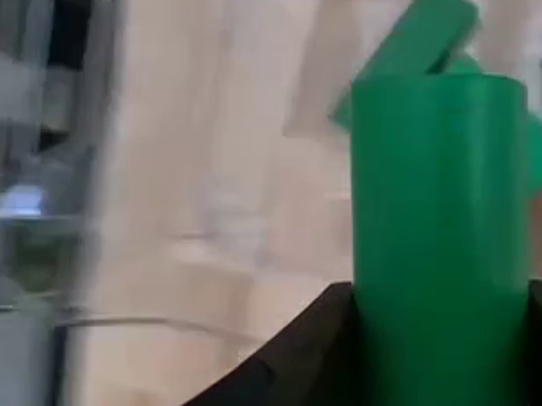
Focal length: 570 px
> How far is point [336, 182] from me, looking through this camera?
27 cm
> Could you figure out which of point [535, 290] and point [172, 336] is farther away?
point [172, 336]
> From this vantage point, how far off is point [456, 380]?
9 cm
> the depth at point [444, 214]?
9 cm
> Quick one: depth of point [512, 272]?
9 cm
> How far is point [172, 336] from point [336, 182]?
12 cm
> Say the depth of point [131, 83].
32 cm
